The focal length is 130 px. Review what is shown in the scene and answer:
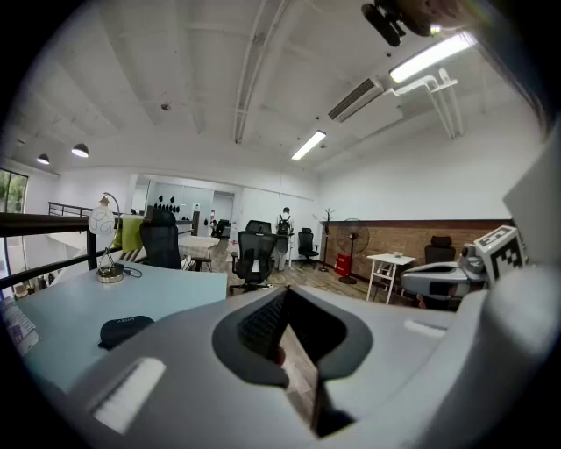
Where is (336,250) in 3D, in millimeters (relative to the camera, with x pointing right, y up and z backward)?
(1527, -811, -3619)

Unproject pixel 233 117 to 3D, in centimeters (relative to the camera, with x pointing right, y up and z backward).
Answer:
(-118.1, 250.6, -253.0)

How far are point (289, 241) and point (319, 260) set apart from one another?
1665mm

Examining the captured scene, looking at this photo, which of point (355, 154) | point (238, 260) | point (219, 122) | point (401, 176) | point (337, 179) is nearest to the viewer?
point (238, 260)

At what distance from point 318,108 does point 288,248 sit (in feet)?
10.804

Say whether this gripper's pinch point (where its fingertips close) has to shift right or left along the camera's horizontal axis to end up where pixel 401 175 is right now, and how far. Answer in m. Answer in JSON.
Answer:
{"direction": "right", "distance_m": 2.478}

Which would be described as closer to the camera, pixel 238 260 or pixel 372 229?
pixel 238 260

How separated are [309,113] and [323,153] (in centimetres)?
146.4

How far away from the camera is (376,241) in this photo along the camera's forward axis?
2634 mm

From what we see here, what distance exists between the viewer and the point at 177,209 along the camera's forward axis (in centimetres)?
446.4

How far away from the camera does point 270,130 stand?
116.00 inches

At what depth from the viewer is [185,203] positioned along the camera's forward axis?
4615 millimetres

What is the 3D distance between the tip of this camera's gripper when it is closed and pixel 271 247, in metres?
1.704

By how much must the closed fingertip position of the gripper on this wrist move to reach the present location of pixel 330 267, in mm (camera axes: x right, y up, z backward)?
(1405, -1329, -3644)

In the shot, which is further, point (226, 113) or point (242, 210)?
point (242, 210)

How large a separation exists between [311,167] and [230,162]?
2.769 m

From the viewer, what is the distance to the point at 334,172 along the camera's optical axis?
4.010 metres

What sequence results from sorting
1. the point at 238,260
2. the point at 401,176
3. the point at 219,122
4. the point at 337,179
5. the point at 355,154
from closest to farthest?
1. the point at 238,260
2. the point at 401,176
3. the point at 219,122
4. the point at 355,154
5. the point at 337,179

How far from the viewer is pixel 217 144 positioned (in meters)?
3.308

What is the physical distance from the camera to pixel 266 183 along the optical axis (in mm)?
3900

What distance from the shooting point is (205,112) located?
231.3cm

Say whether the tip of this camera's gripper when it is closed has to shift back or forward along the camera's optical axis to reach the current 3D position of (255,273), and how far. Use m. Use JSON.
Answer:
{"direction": "forward", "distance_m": 1.537}

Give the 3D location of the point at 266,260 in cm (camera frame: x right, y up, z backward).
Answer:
(-23.9, -52.0, -176.9)

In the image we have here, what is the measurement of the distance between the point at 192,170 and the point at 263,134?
2196mm

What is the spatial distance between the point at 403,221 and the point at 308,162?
11.035ft

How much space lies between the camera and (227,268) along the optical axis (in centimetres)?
285.2

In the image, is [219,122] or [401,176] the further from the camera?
[219,122]
